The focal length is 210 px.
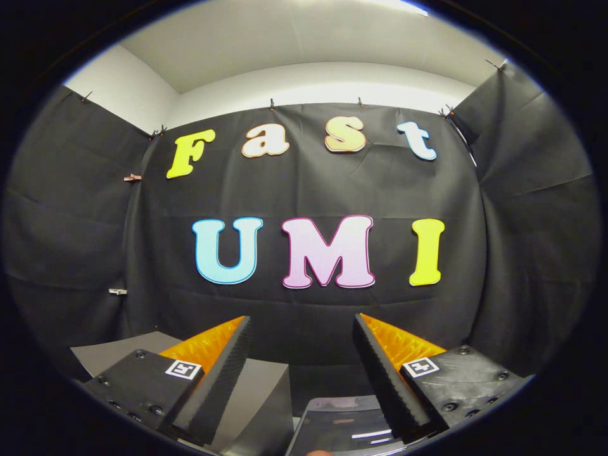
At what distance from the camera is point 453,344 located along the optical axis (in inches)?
21.05

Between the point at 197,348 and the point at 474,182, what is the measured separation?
104.3 centimetres

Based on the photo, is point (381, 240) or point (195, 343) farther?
point (381, 240)

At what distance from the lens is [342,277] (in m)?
0.648

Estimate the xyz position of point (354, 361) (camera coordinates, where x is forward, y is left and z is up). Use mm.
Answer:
(575, -182, -540)

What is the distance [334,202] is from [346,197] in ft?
0.149

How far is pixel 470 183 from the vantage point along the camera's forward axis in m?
0.664

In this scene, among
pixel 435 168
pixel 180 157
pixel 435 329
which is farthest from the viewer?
pixel 180 157

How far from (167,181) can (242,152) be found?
1.317 feet

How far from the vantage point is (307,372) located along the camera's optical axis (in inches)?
22.80

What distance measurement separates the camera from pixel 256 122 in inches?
32.44

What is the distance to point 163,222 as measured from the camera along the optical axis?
757 millimetres

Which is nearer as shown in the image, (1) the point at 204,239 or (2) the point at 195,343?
(2) the point at 195,343

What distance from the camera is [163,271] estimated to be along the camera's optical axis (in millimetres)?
709

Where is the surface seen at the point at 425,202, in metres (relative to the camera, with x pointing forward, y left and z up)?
(0.669, -0.446, 0.113)

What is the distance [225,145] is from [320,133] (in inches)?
16.23

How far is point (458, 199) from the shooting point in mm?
654

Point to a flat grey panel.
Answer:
(257,396)
